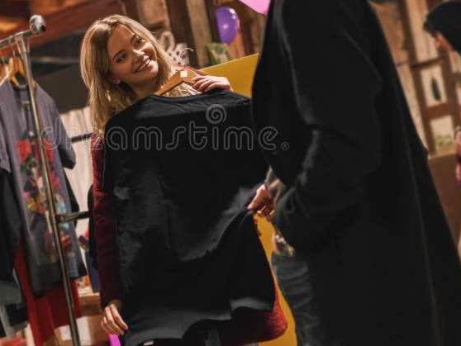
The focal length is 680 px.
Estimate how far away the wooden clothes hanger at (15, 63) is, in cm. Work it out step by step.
Opposite edges: (15, 45), (18, 85)
Physical span ≈ 19.5 cm
Span in pixels = √((18 − 15)² + (85 − 45)²) = 40 px
Depth = focal length × physical span / span in pixels = 680 × 19.5 / 40 = 331.5 cm
